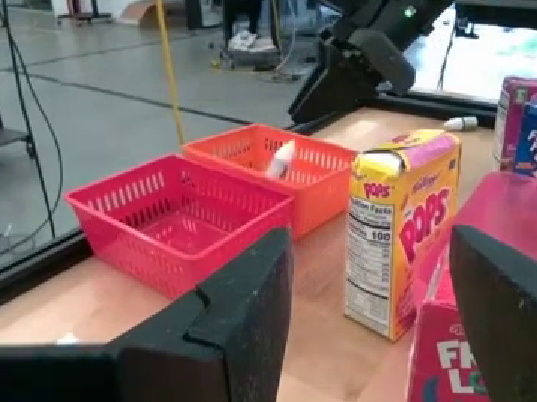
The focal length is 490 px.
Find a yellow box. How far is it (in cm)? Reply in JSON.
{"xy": [404, 182], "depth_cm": 27.9}
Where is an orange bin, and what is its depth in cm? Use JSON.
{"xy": [234, 146], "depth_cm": 51.3}
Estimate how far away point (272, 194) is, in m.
0.390
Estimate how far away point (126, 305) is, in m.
0.342
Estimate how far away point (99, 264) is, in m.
0.385
